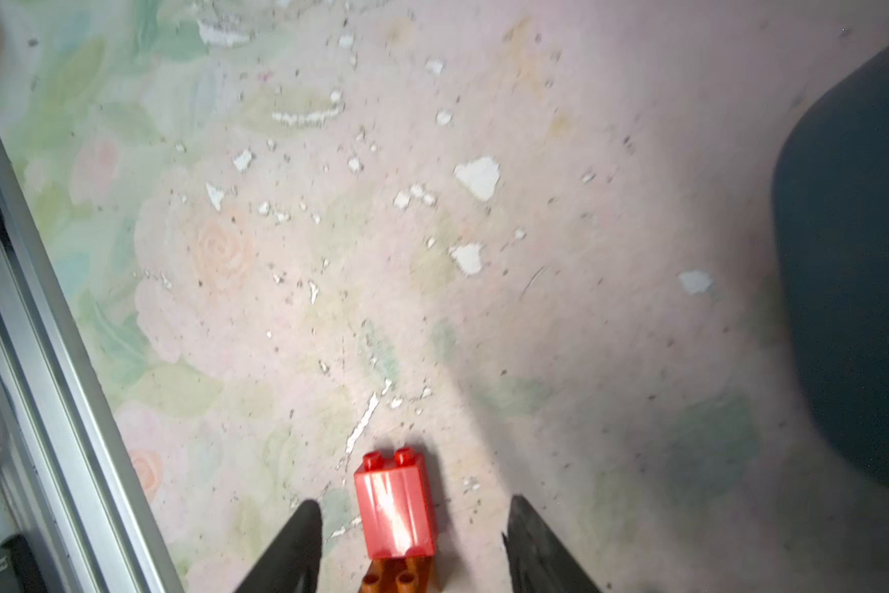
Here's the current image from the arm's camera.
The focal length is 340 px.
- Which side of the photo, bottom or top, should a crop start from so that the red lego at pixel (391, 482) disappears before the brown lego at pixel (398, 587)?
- top
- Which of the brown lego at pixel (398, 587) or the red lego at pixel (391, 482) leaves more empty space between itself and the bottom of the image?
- the red lego
